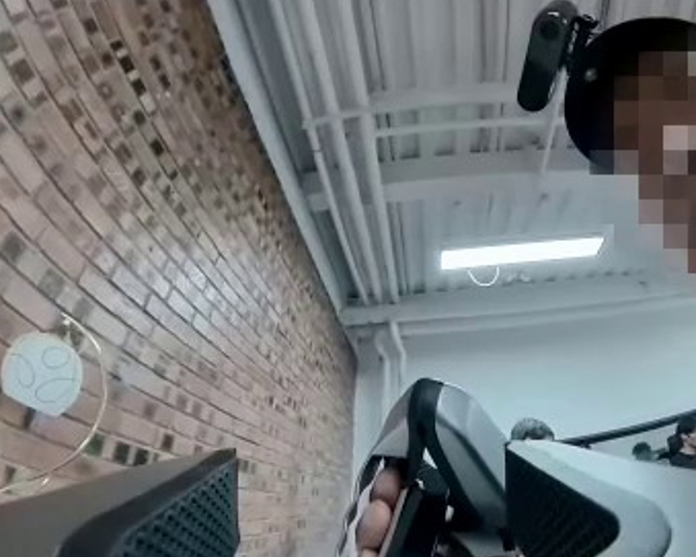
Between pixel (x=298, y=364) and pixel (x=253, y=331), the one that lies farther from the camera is pixel (x=298, y=364).
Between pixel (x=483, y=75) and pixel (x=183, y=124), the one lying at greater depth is pixel (x=483, y=75).
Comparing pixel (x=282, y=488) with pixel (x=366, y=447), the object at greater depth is pixel (x=366, y=447).
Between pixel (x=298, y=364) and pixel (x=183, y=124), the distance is 1.33 m.
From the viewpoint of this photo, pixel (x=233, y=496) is 0.08 m away.
